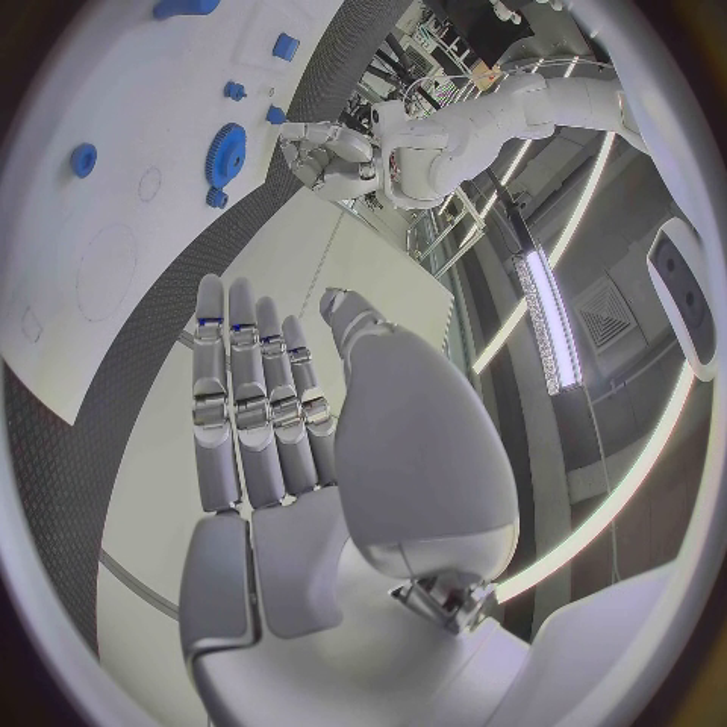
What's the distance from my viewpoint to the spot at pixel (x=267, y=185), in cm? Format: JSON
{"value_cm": 31.5}
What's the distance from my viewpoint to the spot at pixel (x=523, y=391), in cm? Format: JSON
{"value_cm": 184.3}
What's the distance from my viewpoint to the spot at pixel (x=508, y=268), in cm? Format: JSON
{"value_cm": 214.4}
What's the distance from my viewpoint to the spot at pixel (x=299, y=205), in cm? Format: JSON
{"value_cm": 100.2}
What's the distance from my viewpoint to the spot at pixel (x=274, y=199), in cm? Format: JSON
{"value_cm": 39.9}
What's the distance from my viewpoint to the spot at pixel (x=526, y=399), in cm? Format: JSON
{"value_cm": 178.7}
